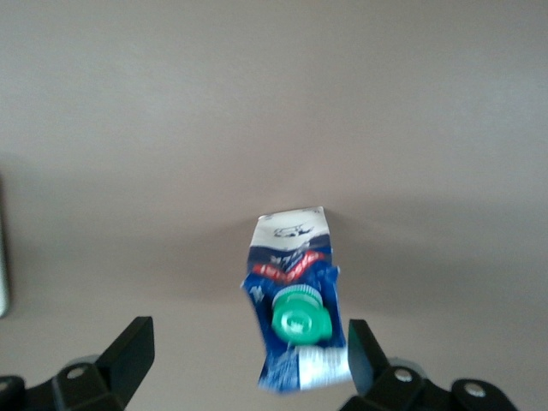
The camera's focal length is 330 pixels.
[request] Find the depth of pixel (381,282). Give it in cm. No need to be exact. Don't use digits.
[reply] thirty-nine centimetres
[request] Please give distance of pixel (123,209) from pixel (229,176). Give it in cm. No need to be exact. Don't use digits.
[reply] fourteen centimetres
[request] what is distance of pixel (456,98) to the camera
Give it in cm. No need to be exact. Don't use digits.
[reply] thirty-four centimetres
